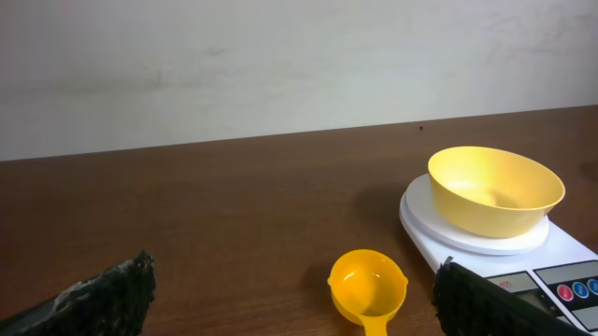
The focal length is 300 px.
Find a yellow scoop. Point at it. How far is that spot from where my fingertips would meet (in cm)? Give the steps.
Where the fingertips would meet: pixel (295, 275), depth ≈ 9.5 cm
Yellow scoop: pixel (366, 280), depth ≈ 28.0 cm
Ahead = object depth - fingertip depth = 28.0 - 9.5 = 18.5 cm
Right of the fingertips ≈ 6.4 cm
Down from the fingertips ≈ 7.0 cm
Distance = √(ahead² + right² + down²) = √(18.5² + 6.4² + 7.0²) = 20.8 cm
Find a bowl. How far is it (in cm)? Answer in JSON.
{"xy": [497, 190], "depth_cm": 34.9}
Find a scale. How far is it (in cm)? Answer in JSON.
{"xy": [538, 262], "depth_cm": 28.2}
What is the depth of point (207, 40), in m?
0.529
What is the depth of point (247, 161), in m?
0.533
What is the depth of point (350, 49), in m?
0.570
